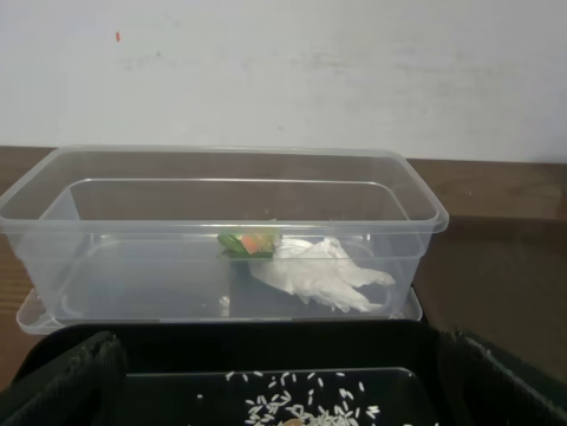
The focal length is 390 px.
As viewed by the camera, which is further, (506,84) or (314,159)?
(506,84)

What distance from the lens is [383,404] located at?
0.257 m

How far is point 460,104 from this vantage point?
1.903 feet

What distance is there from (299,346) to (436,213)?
13.6cm

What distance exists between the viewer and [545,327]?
0.324m

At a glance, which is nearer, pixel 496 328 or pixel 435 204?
pixel 435 204

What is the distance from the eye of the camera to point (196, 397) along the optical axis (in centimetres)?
25.3

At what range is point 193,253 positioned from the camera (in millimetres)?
263

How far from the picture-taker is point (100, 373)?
8.7 centimetres

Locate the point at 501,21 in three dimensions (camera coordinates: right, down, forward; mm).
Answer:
(297, -260, 523)

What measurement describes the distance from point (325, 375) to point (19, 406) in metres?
0.238

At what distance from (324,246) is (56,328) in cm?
21.5

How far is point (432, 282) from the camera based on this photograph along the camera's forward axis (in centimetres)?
36.6

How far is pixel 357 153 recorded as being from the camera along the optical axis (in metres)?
0.365

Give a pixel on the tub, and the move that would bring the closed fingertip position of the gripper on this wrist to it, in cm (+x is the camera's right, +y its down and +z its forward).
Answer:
(52, 225), offset (-14.6, -2.6, 14.7)

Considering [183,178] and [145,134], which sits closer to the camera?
[183,178]

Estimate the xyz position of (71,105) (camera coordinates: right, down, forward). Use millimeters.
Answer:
(-315, -159, 563)

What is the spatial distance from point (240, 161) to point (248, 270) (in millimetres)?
130
